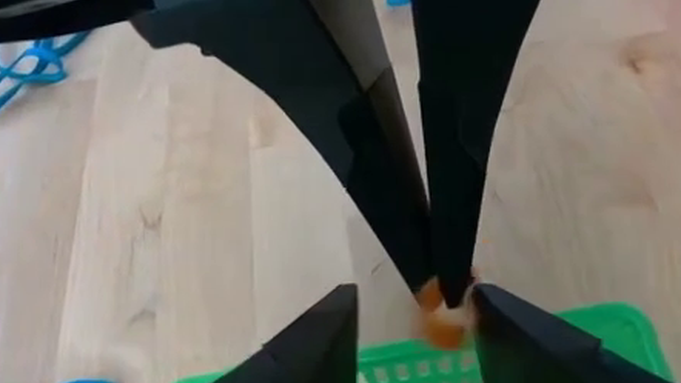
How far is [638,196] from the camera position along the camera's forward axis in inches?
8.61

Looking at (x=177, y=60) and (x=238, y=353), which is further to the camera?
(x=177, y=60)

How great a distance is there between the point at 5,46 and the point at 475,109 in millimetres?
365

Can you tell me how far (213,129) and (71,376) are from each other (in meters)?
0.139

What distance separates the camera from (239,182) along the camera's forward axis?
0.857 ft

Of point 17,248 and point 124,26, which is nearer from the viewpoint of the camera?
point 17,248

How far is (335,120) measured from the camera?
0.091 meters

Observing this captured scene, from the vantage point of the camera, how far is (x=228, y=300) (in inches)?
9.02

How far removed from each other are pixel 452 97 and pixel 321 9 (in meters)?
0.026

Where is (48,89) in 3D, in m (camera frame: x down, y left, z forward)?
(-0.061, 0.177, 0.320)

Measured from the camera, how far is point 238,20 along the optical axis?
7.7cm

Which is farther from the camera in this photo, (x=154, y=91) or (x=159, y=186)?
(x=154, y=91)

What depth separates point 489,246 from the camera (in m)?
0.220

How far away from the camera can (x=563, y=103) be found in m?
0.251

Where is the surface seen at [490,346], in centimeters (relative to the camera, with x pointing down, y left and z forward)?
(3.1, -3.0, 9.6)

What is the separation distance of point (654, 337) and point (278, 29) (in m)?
0.135

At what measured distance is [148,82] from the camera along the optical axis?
1.014 feet

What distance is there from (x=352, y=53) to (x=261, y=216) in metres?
0.170

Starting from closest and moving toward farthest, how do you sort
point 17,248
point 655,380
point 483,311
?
point 655,380
point 483,311
point 17,248

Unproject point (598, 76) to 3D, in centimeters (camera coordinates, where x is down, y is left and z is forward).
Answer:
(-6.1, -13.5, 25.6)

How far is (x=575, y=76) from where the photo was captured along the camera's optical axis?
0.259 metres

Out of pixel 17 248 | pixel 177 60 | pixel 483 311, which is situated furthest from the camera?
pixel 177 60

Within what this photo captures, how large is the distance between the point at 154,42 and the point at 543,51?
24.2 centimetres
